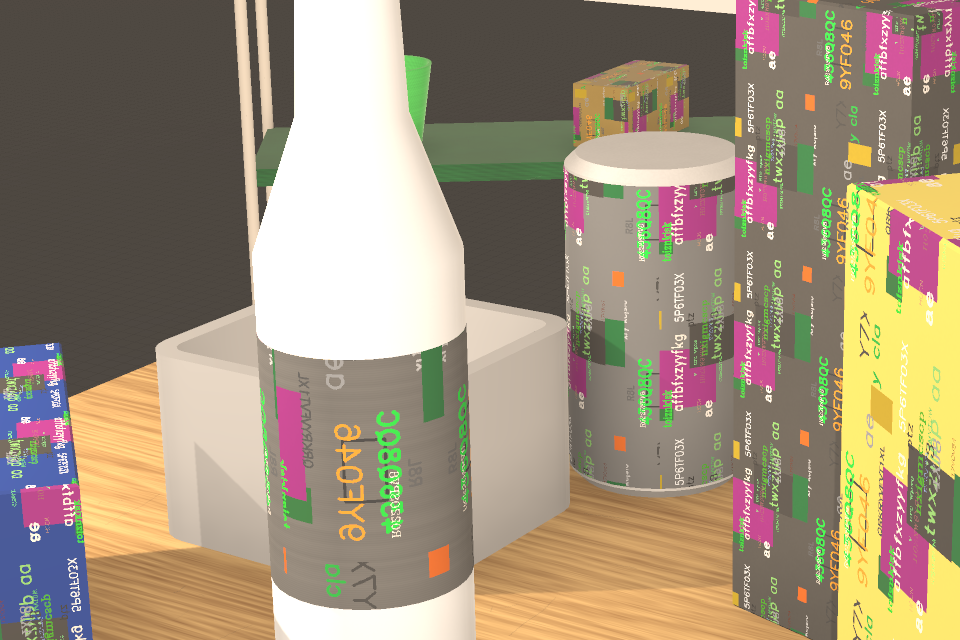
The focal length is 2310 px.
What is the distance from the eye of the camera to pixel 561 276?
3560 mm

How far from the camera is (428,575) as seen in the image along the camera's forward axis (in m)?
0.660

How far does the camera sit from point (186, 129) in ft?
15.078

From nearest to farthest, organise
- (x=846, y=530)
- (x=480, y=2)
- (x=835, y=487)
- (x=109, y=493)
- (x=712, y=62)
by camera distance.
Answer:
(x=846, y=530)
(x=835, y=487)
(x=109, y=493)
(x=712, y=62)
(x=480, y=2)

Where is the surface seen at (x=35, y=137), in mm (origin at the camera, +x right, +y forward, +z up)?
(-878, 4566, 361)

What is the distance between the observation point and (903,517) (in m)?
0.489

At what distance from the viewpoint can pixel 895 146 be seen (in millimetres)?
649

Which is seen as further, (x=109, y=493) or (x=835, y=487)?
(x=109, y=493)

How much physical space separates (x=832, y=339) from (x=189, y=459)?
237 millimetres

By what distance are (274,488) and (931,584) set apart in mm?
239

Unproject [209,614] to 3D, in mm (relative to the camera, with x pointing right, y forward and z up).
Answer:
(-88, 752, -96)

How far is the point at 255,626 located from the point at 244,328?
0.131 metres

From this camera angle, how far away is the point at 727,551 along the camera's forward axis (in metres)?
0.788

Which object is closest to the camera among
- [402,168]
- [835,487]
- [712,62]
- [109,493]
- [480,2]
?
[402,168]

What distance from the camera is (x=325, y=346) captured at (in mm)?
634

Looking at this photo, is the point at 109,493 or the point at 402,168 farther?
the point at 109,493

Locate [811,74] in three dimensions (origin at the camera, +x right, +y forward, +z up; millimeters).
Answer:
(96, 669, 71)

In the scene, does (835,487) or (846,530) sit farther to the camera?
(835,487)

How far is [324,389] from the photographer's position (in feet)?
2.094

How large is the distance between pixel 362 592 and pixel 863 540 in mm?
188

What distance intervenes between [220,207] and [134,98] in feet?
3.148

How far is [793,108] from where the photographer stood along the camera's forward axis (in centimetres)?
67.7

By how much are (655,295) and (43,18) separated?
521.2cm
